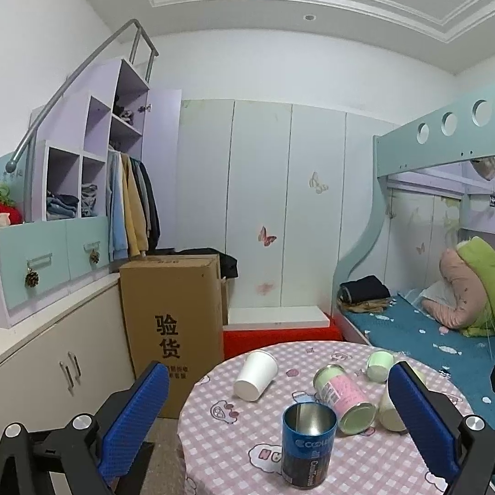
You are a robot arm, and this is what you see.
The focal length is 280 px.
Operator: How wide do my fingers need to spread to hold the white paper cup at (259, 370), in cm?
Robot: About 6.0 cm.
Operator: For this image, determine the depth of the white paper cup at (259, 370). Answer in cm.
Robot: About 51.9 cm.
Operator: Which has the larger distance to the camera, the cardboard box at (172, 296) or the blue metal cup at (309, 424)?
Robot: The cardboard box.
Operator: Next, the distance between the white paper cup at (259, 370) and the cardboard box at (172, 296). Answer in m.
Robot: About 0.782 m.
